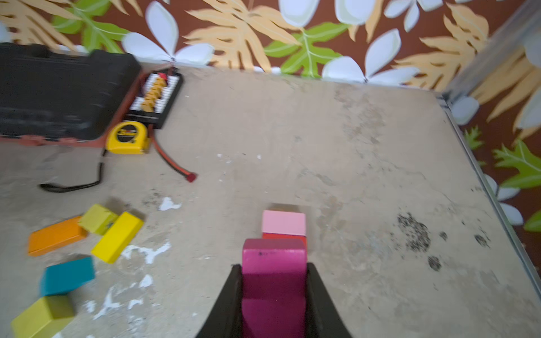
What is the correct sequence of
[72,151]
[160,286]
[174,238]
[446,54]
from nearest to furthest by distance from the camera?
[160,286] → [174,238] → [72,151] → [446,54]

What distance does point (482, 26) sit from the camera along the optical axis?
1.265ft

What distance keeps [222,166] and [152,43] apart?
1.226 ft

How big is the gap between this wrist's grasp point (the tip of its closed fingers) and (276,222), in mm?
170

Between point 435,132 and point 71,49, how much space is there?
900 millimetres

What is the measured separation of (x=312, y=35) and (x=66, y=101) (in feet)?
1.544

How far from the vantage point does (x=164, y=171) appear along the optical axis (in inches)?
12.71

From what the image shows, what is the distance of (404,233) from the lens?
29.7 centimetres

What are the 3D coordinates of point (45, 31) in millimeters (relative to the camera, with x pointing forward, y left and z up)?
(463, 545, 311)

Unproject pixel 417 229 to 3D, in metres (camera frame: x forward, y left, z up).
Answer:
(0.301, -0.233, -0.091)

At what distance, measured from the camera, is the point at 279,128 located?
1.261 ft

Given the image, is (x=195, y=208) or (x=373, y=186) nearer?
(x=195, y=208)

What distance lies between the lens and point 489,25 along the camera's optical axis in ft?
1.259

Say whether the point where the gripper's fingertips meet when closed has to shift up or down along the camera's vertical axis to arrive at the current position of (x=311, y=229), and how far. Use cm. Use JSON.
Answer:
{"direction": "down", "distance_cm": 3.8}

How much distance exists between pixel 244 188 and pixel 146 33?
432 millimetres

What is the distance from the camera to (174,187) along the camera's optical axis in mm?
310

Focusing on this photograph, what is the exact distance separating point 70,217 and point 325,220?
1.243 feet

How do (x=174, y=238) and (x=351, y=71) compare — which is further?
(x=351, y=71)

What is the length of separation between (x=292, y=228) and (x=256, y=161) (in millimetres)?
132

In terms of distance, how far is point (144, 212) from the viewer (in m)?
0.288

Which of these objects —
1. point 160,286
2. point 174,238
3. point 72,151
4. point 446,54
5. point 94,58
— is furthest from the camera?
point 446,54

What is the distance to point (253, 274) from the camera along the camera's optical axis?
0.084 meters

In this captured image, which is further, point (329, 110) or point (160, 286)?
point (329, 110)

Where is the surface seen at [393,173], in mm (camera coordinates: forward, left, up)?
(349, -226, -10)

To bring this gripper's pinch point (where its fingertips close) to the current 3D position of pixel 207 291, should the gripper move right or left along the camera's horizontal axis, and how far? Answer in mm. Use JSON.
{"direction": "left", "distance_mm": 80}

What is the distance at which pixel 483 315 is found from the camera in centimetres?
25.1

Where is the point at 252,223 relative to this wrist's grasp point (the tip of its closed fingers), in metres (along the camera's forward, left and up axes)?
(0.196, 0.025, -0.028)
